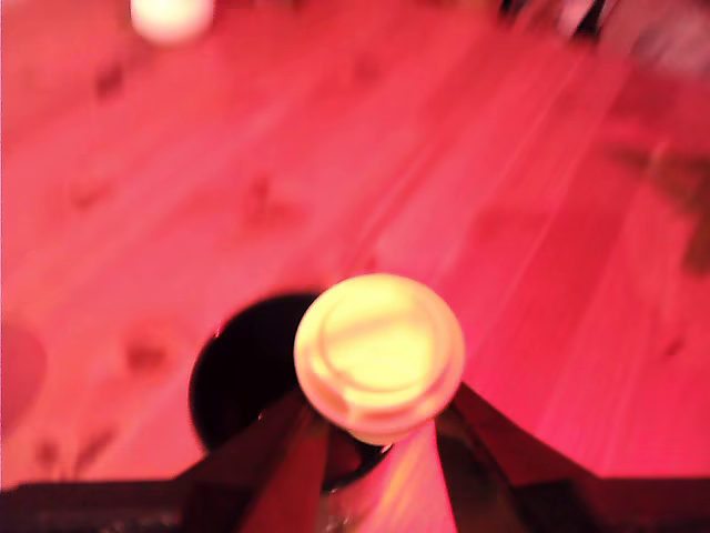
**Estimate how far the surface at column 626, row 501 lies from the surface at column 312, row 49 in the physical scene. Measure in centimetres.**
Close to 48.8 cm.

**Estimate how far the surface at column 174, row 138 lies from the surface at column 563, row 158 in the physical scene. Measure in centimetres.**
Close to 30.6 cm.

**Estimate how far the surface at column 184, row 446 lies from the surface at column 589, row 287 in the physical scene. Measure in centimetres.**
Close to 26.0 cm.

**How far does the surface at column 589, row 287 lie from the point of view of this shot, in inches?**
I'd estimate 12.8 in.

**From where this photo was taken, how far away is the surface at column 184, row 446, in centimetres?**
The depth is 26.2 cm.

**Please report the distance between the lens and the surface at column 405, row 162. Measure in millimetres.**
Its depth is about 391 mm.

